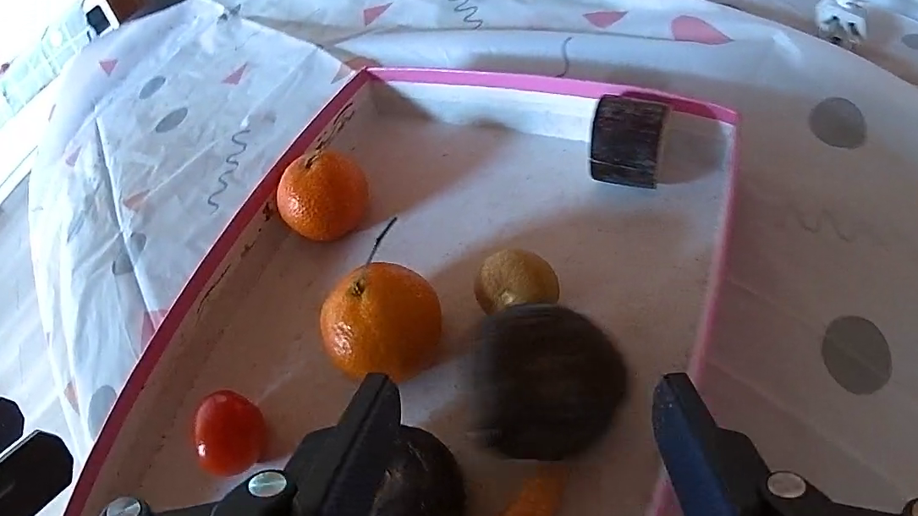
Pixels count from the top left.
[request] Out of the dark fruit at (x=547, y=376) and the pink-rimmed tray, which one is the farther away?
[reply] That would be the pink-rimmed tray.
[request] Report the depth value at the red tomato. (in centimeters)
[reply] 14.7 centimeters.
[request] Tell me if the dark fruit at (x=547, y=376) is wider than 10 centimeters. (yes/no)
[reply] no
